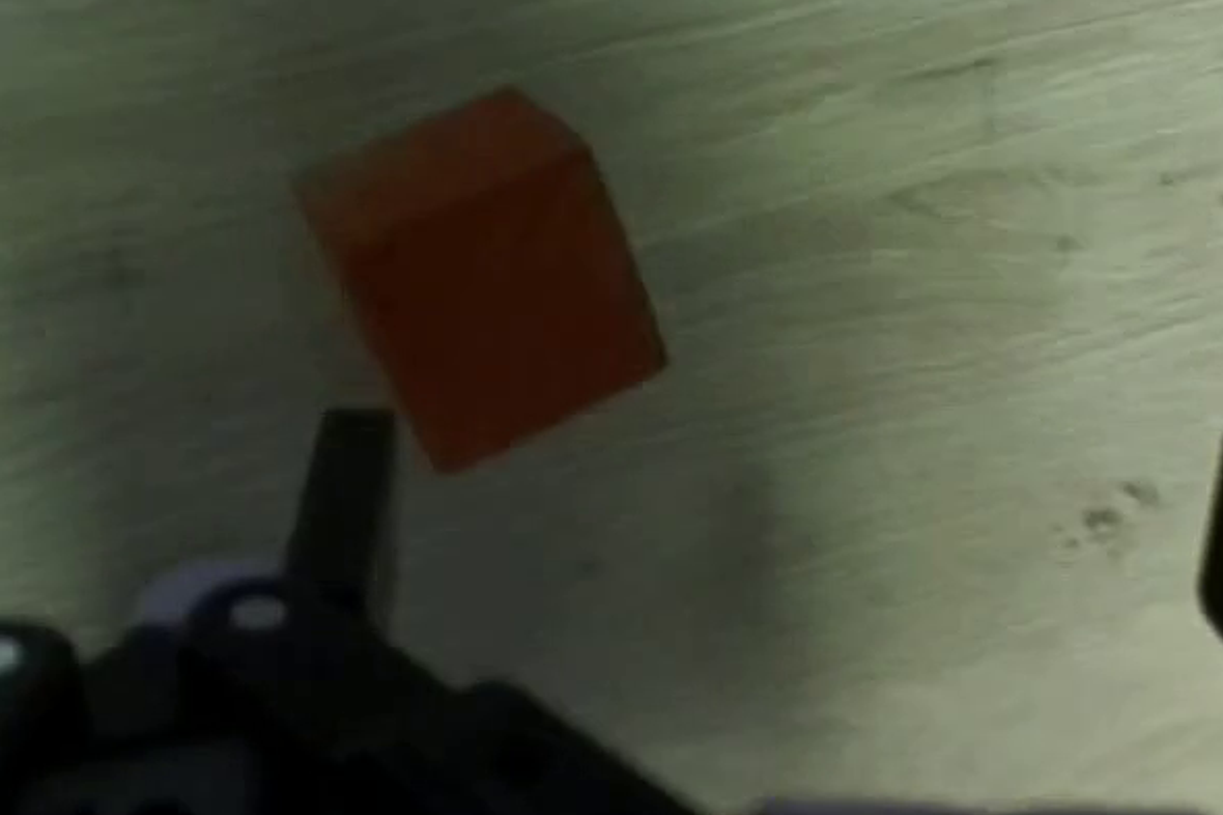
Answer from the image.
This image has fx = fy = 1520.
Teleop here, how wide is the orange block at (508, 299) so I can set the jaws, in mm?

roughly 40mm

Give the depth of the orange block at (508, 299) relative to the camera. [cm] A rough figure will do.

21cm, roughly.

